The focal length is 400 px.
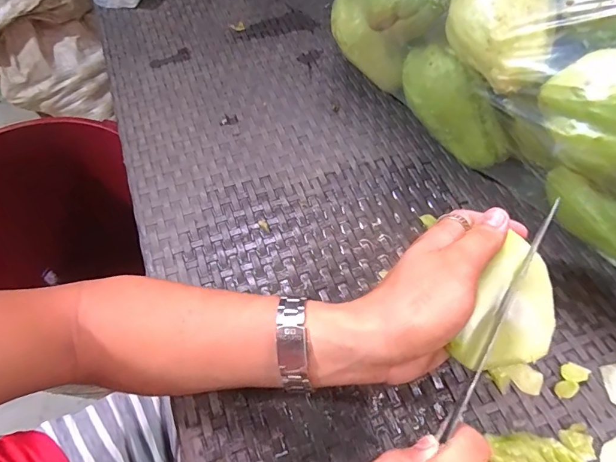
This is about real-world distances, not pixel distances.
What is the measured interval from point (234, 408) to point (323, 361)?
0.375 ft

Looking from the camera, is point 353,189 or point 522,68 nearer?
point 522,68

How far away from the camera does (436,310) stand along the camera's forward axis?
0.784ft

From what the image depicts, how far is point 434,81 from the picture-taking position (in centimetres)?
38.6

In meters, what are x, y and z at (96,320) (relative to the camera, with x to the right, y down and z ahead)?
(-0.155, 0.065, 0.280)

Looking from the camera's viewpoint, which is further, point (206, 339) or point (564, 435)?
point (564, 435)

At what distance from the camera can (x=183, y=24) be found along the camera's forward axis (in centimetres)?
53.3

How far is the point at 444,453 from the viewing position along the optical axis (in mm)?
230

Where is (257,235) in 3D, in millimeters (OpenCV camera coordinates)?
(-52, 4, 400)

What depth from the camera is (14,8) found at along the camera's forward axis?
0.933m

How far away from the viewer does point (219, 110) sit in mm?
470

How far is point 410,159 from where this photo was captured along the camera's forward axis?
1.508ft

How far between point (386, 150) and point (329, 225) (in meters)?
0.118

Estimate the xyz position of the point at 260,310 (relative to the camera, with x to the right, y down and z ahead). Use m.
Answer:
(-0.034, 0.053, 0.271)

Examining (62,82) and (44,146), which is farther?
(62,82)

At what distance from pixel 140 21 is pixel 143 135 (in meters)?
0.211

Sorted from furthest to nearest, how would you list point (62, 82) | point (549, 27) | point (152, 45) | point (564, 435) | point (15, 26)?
1. point (62, 82)
2. point (15, 26)
3. point (152, 45)
4. point (564, 435)
5. point (549, 27)

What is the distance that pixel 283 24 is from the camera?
0.546 meters

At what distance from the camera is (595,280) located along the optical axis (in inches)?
16.15

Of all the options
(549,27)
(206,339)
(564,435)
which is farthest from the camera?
(564,435)

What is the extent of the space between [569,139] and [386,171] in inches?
6.95

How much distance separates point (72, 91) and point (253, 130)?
99.6 cm

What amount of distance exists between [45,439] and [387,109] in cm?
56.4
